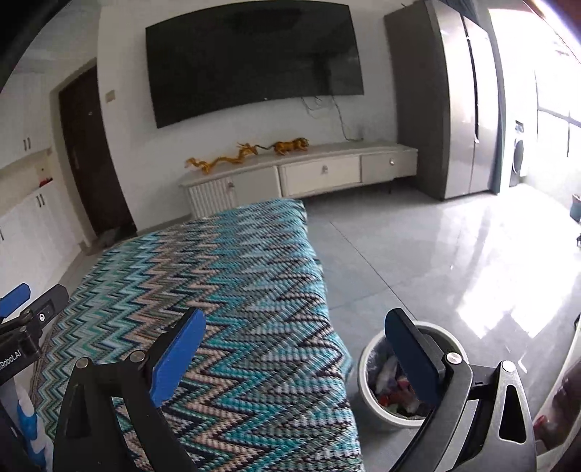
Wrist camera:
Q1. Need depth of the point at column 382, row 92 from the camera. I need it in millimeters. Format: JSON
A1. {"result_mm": 1486}

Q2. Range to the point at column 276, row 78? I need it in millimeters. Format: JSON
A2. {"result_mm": 1234}

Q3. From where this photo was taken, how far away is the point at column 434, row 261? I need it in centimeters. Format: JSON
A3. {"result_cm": 96.8}

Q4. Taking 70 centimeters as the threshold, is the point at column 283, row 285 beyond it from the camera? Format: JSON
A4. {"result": false}

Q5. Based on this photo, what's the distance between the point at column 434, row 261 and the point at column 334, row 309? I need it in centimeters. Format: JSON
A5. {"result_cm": 58.6}

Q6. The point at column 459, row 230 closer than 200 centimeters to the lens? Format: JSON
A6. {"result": true}

